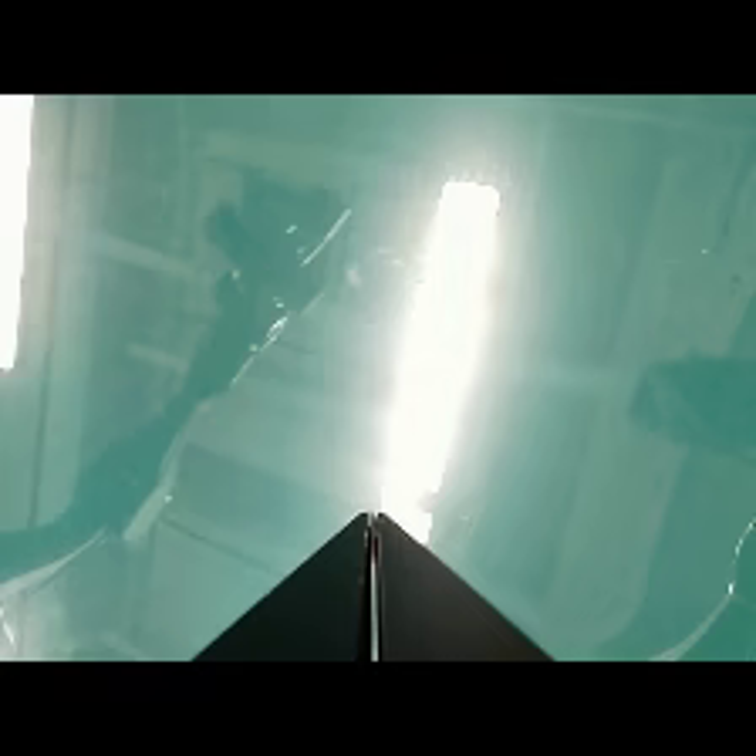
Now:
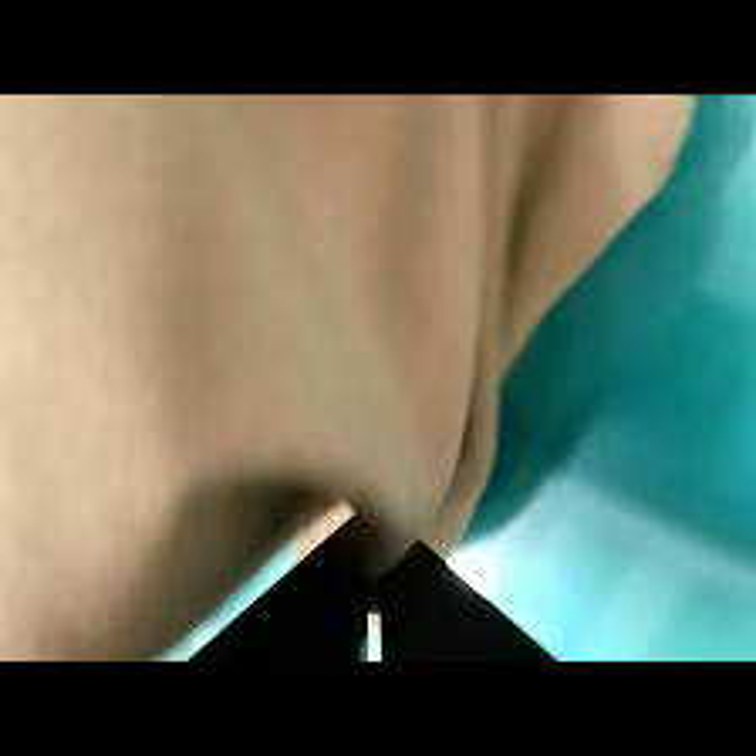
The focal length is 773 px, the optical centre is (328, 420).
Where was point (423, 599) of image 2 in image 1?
on the gripper
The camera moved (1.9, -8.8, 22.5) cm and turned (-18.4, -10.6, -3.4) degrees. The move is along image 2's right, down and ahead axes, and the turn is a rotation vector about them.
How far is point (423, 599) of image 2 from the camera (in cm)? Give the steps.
Same point in image 1: it moves with the camera, so can't triangulate
Estimated depth: about 12.3 cm
